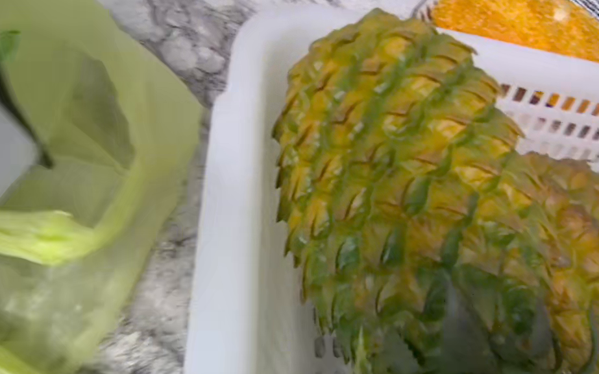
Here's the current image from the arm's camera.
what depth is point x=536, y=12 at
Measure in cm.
32.1 centimetres
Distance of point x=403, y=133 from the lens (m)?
0.120 metres
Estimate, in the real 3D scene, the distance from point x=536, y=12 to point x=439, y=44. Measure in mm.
244 millimetres
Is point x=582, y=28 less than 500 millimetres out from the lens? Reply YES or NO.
YES
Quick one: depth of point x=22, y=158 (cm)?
9.5 centimetres
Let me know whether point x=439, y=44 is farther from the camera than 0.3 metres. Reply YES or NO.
NO
